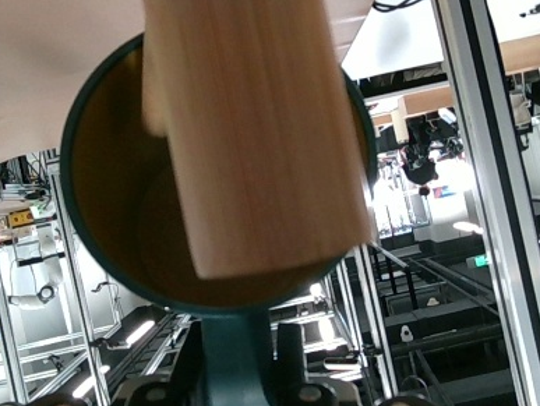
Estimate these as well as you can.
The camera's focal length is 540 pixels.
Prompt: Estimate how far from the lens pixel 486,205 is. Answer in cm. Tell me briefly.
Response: Pixel 486,205 appears at a camera distance of 51.6 cm.

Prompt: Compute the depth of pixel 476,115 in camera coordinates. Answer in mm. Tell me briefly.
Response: The depth of pixel 476,115 is 513 mm.

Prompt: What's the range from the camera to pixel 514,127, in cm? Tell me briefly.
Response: Pixel 514,127 sits 51.2 cm from the camera.

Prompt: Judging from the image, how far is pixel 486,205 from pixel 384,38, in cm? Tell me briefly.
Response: The 3D distance between pixel 486,205 and pixel 384,38 comes to 79.4 cm.

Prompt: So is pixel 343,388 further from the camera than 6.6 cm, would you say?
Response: yes

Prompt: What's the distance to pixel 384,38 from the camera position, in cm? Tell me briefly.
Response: The estimated depth of pixel 384,38 from the camera is 121.2 cm.

